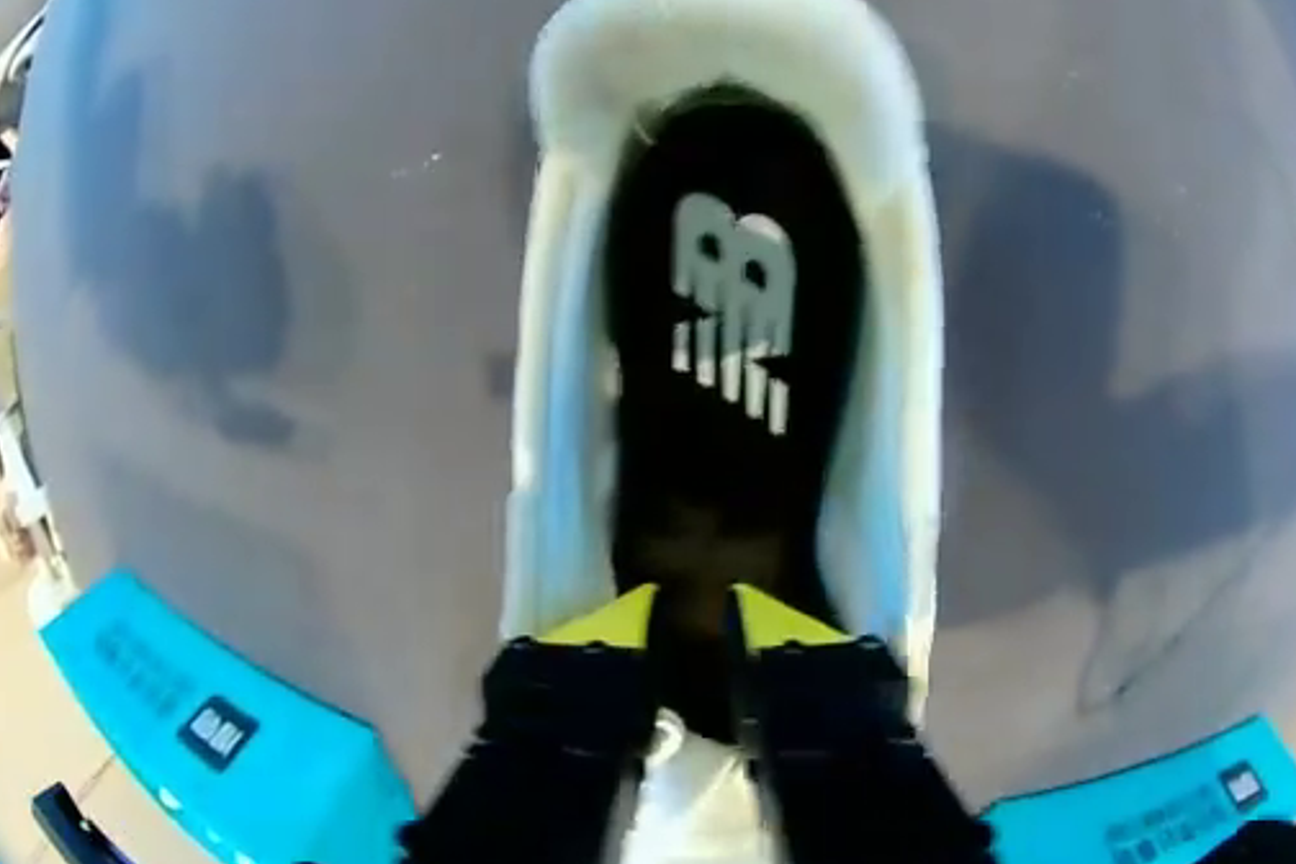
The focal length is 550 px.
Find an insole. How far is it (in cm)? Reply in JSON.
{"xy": [734, 245], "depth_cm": 12.6}
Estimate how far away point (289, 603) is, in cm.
23.2
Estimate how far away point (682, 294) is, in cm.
13.1
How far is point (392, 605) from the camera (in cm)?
21.9
